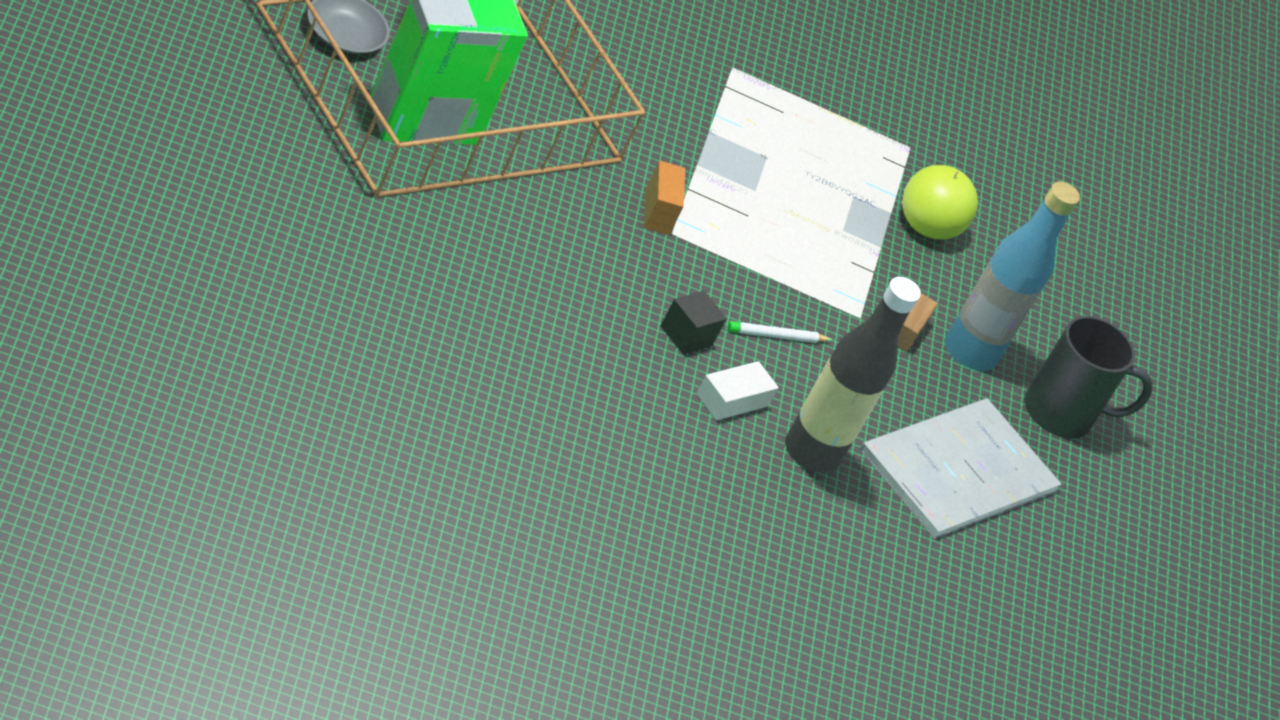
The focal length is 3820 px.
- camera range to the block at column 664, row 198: 3.85 meters.
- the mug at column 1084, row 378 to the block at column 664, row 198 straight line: 0.46 meters.
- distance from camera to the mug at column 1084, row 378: 3.82 meters.
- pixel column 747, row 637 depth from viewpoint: 3.53 meters.
